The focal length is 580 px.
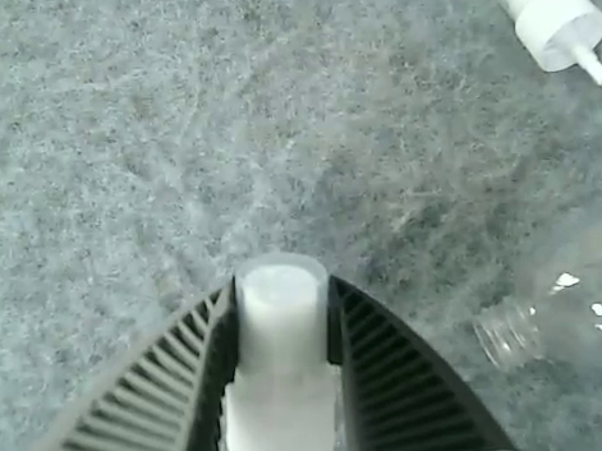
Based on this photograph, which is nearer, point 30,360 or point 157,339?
point 157,339

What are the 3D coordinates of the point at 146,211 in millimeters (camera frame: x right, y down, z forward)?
(-52, -5, 194)

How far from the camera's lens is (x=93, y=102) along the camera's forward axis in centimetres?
20.5

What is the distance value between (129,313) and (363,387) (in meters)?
0.11

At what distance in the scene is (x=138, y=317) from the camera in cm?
18.8

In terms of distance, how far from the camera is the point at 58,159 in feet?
0.66

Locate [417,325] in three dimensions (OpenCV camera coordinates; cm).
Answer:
(3.6, 3.1, 17.6)

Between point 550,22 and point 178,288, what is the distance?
14.0 cm

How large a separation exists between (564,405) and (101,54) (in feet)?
0.62

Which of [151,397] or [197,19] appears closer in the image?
[151,397]

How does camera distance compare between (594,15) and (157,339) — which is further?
(594,15)

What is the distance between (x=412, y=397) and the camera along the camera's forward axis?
9.6 cm

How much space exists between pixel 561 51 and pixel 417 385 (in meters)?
0.13

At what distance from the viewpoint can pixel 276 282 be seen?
0.13 m

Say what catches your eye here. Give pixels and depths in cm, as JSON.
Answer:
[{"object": "grey carpet", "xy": [101, 113], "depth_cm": 20.3}]

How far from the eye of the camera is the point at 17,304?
0.638 ft

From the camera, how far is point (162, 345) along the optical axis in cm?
11.0

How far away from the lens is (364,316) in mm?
122
